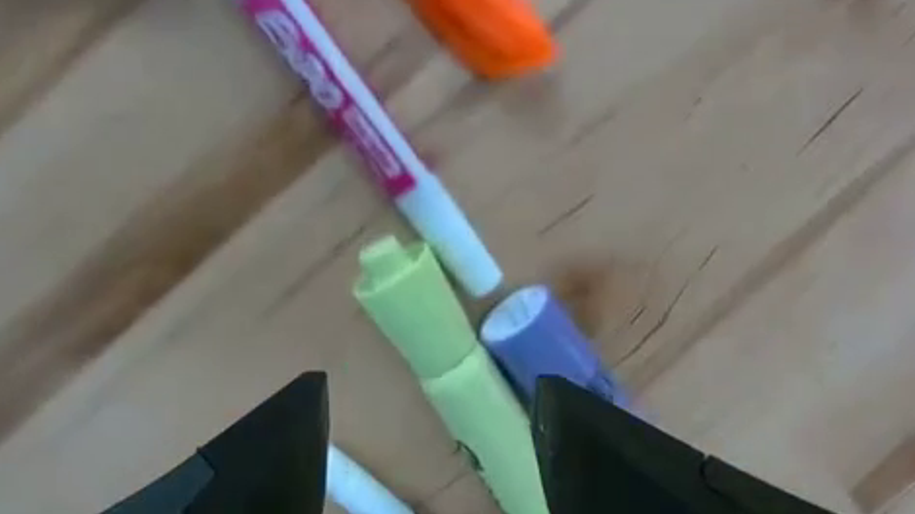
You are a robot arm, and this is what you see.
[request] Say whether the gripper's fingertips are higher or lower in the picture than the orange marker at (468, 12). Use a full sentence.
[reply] In the picture, the gripper's fingertips appear lower than the orange marker at (468, 12).
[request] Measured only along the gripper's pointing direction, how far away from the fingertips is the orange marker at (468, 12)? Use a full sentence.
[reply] The axial distance from the jaws to the orange marker at (468, 12) is 4.0 centimetres.
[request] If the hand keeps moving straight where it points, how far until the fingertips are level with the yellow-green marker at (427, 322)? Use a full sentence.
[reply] In the pointing direction, the distance still to close between the jaws and the yellow-green marker at (427, 322) is 2.5 centimetres.
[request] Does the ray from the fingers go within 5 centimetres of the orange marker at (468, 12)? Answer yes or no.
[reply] no
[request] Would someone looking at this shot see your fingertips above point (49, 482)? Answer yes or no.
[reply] Yes.
